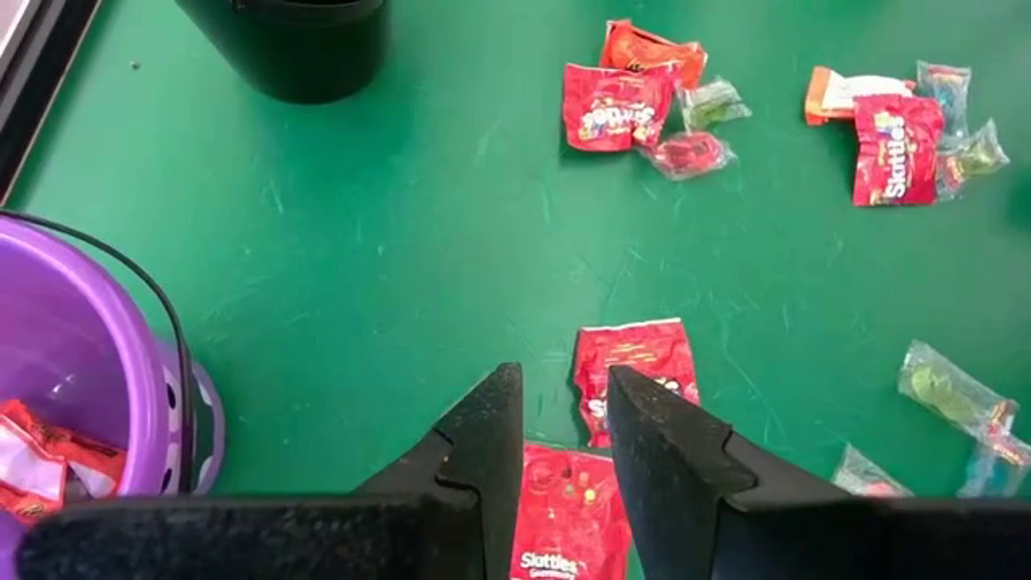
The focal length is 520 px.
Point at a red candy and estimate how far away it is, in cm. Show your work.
Location: (899, 121)
Opposite edges: (898, 95), (898, 203)
Span in pixels = 203 − 95 = 108 px
Actual span ≈ 7.8 cm
Distance from the camera = focal length × actual span ÷ span in pixels = 520 × 7.8 ÷ 108 = 37.6 cm
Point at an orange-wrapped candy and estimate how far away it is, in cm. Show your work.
Location: (635, 50)
Opposite edges: (606, 41), (703, 65)
Span in pixels = √((703 − 606)² + (65 − 41)²) = 100 px
Actual span ≈ 7.2 cm
Distance from the camera = focal length × actual span ÷ span in pixels = 520 × 7.2 ÷ 100 = 37.4 cm
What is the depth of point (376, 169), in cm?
33.9
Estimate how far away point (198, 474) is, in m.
0.24
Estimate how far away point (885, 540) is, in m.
0.04
